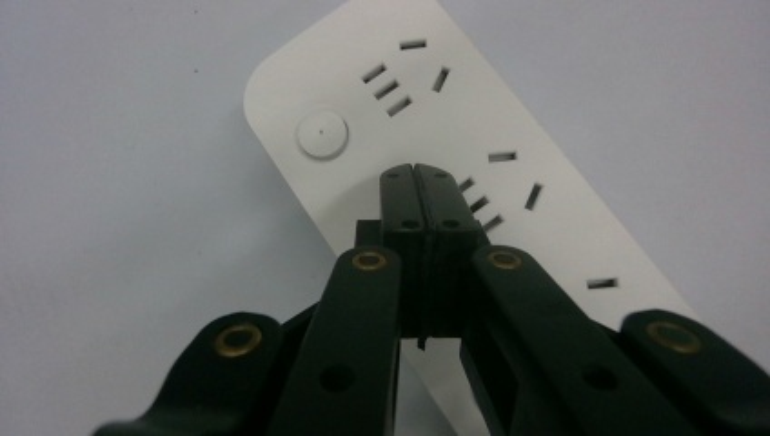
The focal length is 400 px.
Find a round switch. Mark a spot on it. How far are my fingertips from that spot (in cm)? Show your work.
Where the fingertips would meet: at (402, 201), depth ≈ 10.8 cm
Round switch: at (324, 135), depth ≈ 11.2 cm
Forward = object depth - fingertip depth = 11.2 - 10.8 = 0.4 cm
Right of the fingertips ≈ -2.2 cm
Down from the fingertips ≈ -1.9 cm
Straight-line distance = √(forward² + right² + down²) = √(0.4² + (-2.2)² + (-1.9)²) = 2.9 cm
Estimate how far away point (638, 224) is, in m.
0.134
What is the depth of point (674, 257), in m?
0.131
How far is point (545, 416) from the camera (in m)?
0.052
